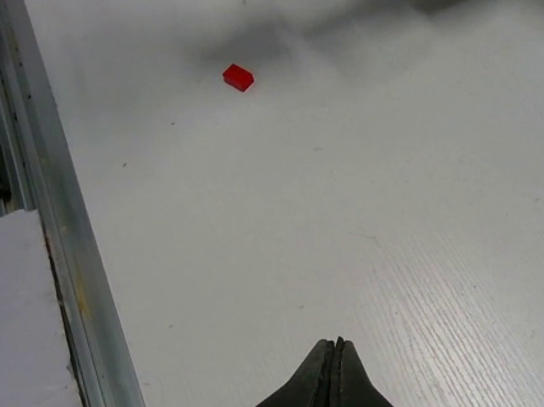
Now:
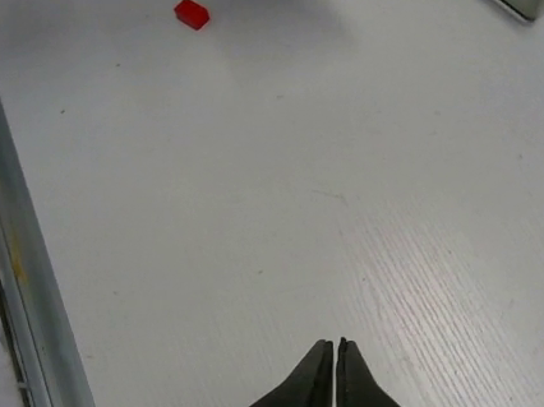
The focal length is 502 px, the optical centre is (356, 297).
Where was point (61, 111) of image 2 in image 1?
[123, 164]
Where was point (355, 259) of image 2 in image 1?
[388, 294]
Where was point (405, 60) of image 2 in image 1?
[429, 114]
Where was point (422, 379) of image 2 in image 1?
[451, 404]
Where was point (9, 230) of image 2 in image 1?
[76, 270]
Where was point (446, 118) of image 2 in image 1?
[468, 165]
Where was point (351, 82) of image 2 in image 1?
[381, 134]
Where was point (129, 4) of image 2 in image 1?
[182, 70]
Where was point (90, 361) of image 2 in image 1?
[147, 388]
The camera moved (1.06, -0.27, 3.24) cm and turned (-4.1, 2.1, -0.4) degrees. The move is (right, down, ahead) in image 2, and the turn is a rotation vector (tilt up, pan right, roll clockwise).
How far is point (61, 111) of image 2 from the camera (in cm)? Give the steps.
Same point in image 1: (123, 164)
Lens distortion: small
With the camera's turn undone = (123, 164) rotated by (4.1, -2.1, 0.4) degrees = (96, 120)
Disparity in x = 96 − 61 = 35 px
Pixels from centre = 96 − 356 = -260 px
Depth = (focal length × move right − pixels from centre × move ahead) ÷ disparity = (502 × 1.06 − (-260) × 3.24) ÷ 35 = (532.12 − (-842.4)) ÷ 35 = 1374.52 ÷ 35 = 39.3 cm
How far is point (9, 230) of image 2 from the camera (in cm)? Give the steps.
Same point in image 1: (76, 270)
Lens distortion: too large to triangulate
Depth ≈ 36.4 cm
